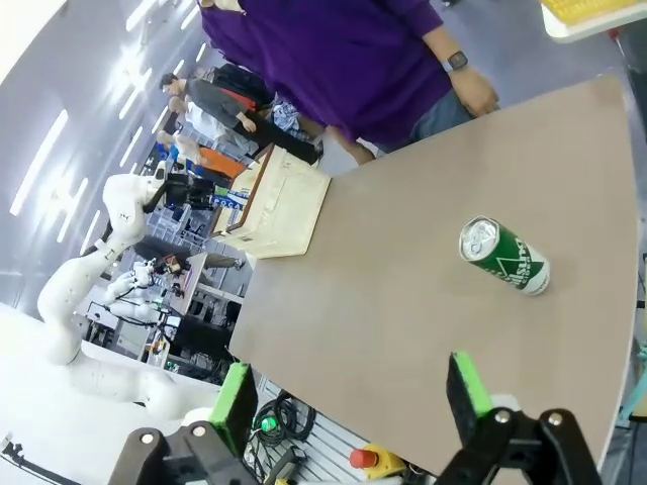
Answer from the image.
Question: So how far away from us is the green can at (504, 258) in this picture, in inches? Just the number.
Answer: 13.5

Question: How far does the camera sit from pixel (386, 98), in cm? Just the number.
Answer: 78.6

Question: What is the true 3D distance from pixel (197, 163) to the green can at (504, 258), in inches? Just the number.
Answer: 181.9

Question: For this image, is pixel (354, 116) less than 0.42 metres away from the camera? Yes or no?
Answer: No.

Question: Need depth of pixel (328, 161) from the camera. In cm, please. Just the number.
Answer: 322.7

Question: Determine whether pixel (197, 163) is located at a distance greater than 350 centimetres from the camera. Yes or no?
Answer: Yes.

